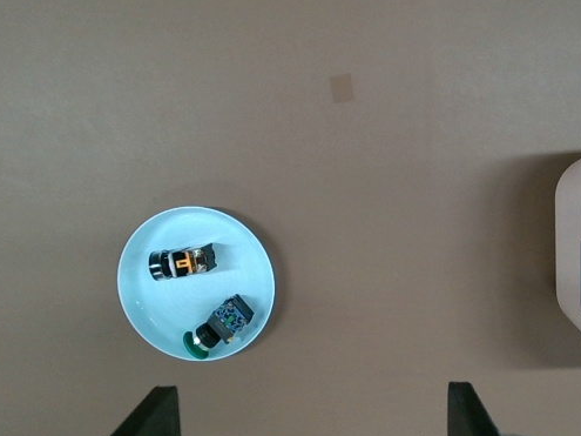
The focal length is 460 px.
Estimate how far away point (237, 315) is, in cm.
52.1
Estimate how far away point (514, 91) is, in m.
0.499
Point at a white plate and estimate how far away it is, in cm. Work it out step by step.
Position in the image: (162, 309)
Endpoints: (117, 283), (274, 283)
Span in pixels = 274 - 117 = 157 px
Physical span ≈ 18.6 cm
Distance = focal length * physical span / span in pixels = 460 * 18.6 / 157 = 54.5 cm
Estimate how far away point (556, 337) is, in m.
0.537
